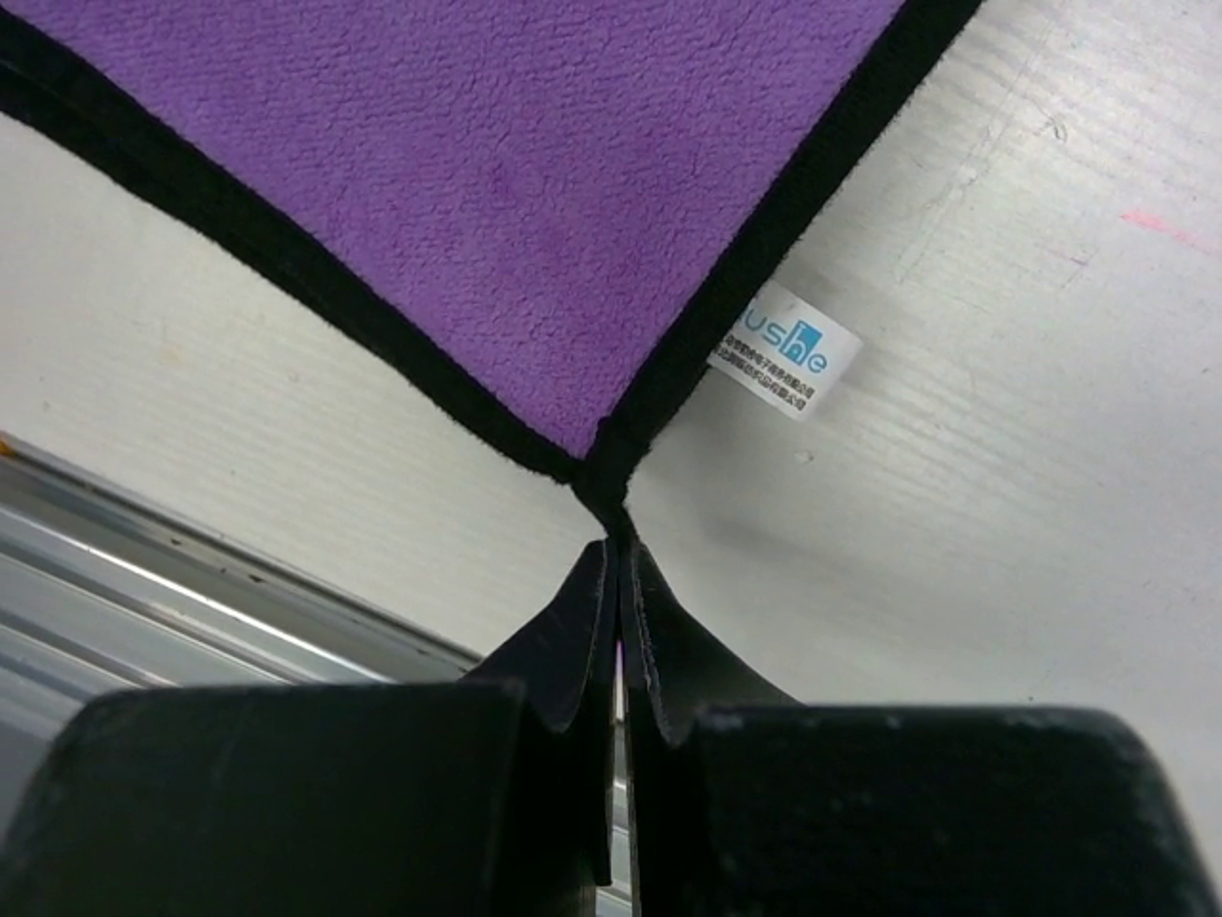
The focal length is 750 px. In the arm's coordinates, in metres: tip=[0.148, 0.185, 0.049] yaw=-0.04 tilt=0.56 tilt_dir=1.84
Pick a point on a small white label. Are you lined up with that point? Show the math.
Small white label: pixel (787, 352)
Spot straight below the gripper: (652, 486)
Gap right in the image ≈ 0.030 m
Gap up in the image ≈ 0.035 m
Image right, in the arm's axes = (cos(yaw), sin(yaw)) = (cos(-0.04), sin(-0.04)) = (0.999, -0.040)
Image up, in the arm's axes = (-sin(yaw), cos(yaw)) = (0.040, 0.999)
Move = gap right * image right + gap up * image up = 0.030 * (0.999, -0.040) + 0.035 * (0.040, 0.999) = (0.031, 0.034) m
New position = tip + move = (0.148, 0.185) + (0.031, 0.034) = (0.179, 0.219) m
Length of the move = sqrt(0.031^2 + 0.034^2) = 0.046 m
Lined up (within 0.02 m)? 0.046 >= 0.02, so no
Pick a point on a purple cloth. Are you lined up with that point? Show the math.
Purple cloth: pixel (531, 172)
Spot straight below the gripper: (652, 486)
Gap right in the image ≈ -0.025 m
Gap up in the image ≈ 0.073 m
Image right, in the arm's axes = (cos(yaw), sin(yaw)) = (cos(-0.04), sin(-0.04)) = (0.999, -0.040)
Image up, in the arm's axes = (-sin(yaw), cos(yaw)) = (0.040, 0.999)
Move = gap right * image right + gap up * image up = -0.025 * (0.999, -0.040) + 0.073 * (0.040, 0.999) = (-0.022, 0.074) m
New position = tip + move = (0.148, 0.185) + (-0.022, 0.074) = (0.126, 0.259) m
Length of the move = sqrt((-0.022)^2 + 0.074^2) = 0.077 m
Lined up (within 0.02 m)? 0.077 >= 0.02, so no
